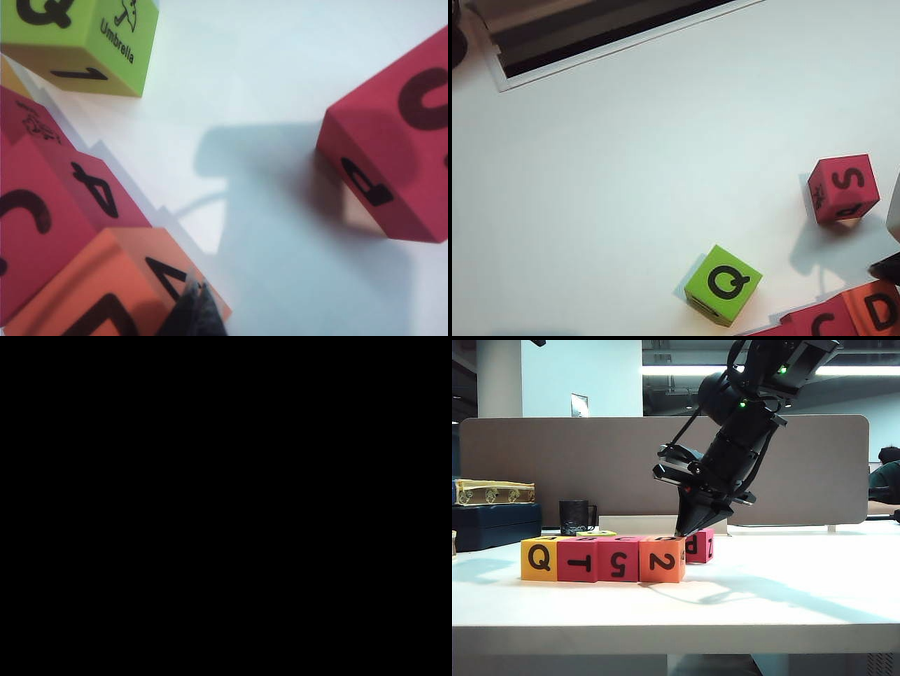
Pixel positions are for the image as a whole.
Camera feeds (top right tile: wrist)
### 4 cm of clearance, enough for the pink-red block located at [842, 189]?
1. Yes 2. No
2

